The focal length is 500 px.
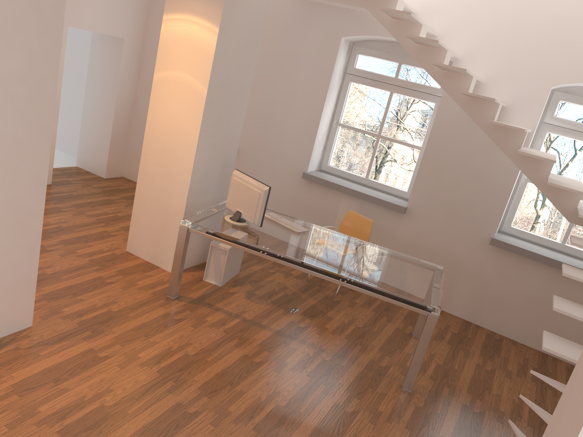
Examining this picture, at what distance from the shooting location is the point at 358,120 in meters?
8.04

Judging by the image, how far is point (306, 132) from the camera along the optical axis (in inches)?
244

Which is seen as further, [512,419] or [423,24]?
[423,24]

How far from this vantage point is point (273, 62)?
6251 millimetres

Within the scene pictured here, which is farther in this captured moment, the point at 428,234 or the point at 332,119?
the point at 332,119

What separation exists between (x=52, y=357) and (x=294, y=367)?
1.73m

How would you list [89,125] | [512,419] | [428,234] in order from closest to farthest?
[512,419], [428,234], [89,125]

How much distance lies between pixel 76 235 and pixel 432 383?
3786 mm

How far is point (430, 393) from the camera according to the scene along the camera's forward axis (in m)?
4.06

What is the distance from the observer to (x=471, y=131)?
5321 mm

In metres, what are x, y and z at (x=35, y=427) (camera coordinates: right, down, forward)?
(-1.41, 1.15, 2.78)

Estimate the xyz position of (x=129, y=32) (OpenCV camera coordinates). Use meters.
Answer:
(-2.20, -2.53, 6.86)

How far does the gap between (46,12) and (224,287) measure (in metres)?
2.87

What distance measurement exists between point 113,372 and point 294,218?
7.77 feet

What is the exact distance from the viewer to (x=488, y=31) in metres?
5.10

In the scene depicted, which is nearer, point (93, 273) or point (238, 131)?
point (93, 273)

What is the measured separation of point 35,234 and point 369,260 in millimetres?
2641

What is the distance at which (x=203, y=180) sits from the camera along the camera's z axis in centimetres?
490

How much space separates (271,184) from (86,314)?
3.14m

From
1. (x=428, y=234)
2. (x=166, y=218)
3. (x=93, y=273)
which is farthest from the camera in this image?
(x=428, y=234)

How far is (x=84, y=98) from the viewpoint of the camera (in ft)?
24.1

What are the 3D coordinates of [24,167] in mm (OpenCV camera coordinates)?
(-1664, -318, 3149)

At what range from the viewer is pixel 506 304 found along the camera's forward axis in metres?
5.43
